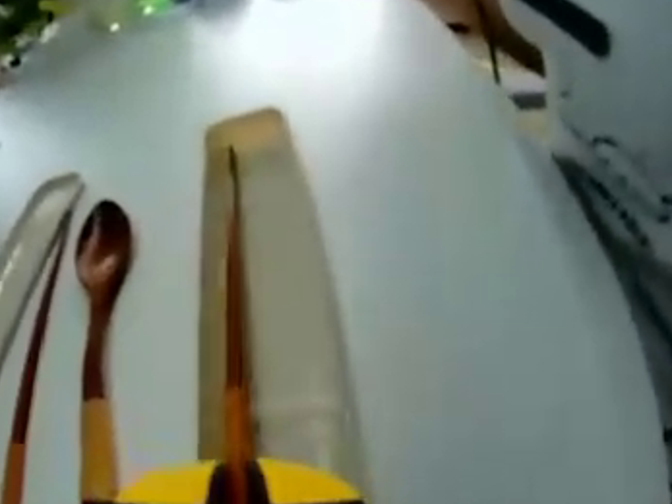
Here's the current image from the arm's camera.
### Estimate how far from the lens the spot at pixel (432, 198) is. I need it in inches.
Roughly 8.2 in

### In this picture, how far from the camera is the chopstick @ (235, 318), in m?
Roughly 0.169 m

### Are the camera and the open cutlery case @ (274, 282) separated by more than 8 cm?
Yes

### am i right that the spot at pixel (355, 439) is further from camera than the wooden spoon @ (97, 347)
No

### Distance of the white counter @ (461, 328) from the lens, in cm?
Roughly 15.8 cm

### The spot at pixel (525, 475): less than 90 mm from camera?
No

